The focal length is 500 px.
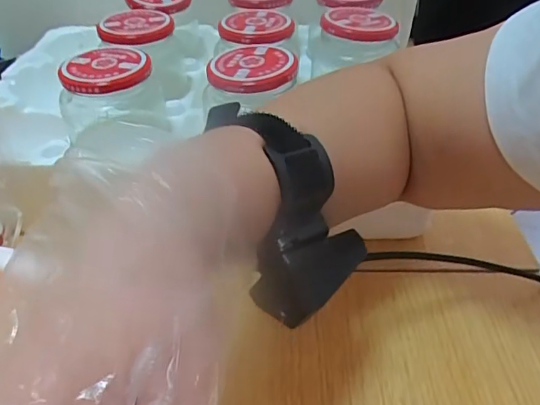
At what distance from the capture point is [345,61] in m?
0.46

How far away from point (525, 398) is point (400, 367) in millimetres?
77

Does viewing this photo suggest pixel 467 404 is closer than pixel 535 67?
No

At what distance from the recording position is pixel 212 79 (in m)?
0.38

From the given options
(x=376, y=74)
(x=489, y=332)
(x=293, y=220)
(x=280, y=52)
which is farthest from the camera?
(x=280, y=52)

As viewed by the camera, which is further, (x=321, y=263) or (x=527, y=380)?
(x=527, y=380)

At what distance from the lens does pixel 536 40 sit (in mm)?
250

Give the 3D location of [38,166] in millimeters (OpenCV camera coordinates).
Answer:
(-181, -28, 387)

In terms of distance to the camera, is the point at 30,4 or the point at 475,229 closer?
the point at 475,229

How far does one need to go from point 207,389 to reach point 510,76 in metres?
0.21

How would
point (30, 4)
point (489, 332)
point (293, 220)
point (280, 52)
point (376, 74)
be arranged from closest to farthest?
1. point (293, 220)
2. point (376, 74)
3. point (489, 332)
4. point (280, 52)
5. point (30, 4)

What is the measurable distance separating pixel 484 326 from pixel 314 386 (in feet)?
0.44

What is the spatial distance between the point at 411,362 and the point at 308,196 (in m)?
0.16

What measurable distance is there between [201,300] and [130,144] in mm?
318

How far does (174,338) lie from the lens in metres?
0.16

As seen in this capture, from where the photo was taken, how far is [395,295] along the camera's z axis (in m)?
0.38

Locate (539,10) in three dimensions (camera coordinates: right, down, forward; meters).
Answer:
(0.144, -0.102, 0.266)

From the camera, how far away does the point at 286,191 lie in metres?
0.24

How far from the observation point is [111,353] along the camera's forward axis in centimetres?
14.9

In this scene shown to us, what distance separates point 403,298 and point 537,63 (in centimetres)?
19.5

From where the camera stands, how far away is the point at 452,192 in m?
0.32

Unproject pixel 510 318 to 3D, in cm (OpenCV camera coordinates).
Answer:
(17.5, 8.4, 36.7)

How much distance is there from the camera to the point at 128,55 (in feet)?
1.33
